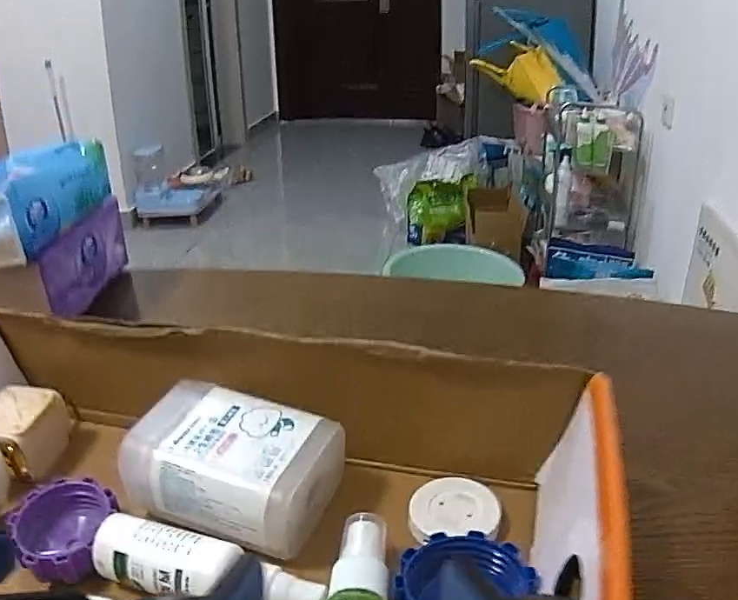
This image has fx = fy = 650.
From the camera, how far is the white spray bottle seen at (x=167, y=558) in cm? Roughly is fine. Format: JSON
=> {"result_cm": 22}
dist the purple cap seen at (x=59, y=523) to the blue cap seen at (x=422, y=576) in cm? Roughly is fine. Format: JSON
=> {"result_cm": 16}
What distance is the round white lid seen at (x=453, y=506) from the camera at in cm? Roughly is fine. Format: JSON
=> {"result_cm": 27}
Pixel (x=236, y=32) is further than the large white jar seen at (x=232, y=467) by how much in cm? Roughly is fine. Format: JSON
=> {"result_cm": 358}
Estimate the distance from the camera to the blue cap seen at (x=422, y=576). In cm, please. Roughly is fine. Format: JSON
=> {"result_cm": 22}
Determine whether pixel (x=516, y=530) or pixel (x=423, y=566) is closer to the camera. Format: JSON
=> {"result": "pixel (x=423, y=566)"}
